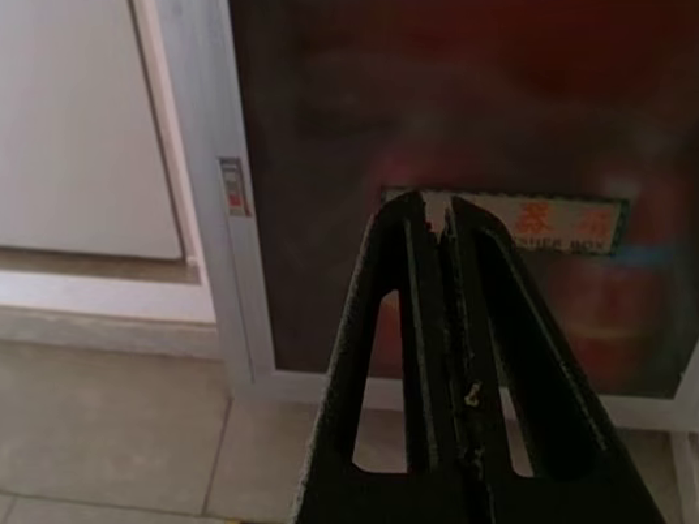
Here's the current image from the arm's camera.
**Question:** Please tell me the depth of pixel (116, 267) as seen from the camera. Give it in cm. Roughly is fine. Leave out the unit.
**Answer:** 136

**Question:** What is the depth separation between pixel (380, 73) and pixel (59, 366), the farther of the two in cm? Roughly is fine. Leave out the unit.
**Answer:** 65

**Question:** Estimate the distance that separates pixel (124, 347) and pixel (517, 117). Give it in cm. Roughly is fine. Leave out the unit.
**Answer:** 90

